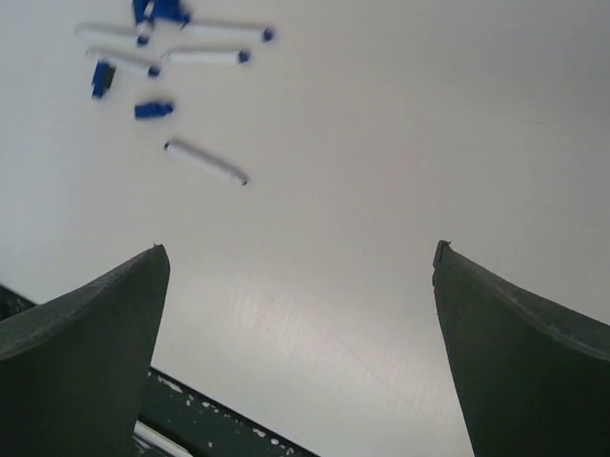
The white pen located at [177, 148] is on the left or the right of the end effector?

Left.

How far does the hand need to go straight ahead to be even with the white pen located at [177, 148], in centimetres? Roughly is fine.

21 centimetres.

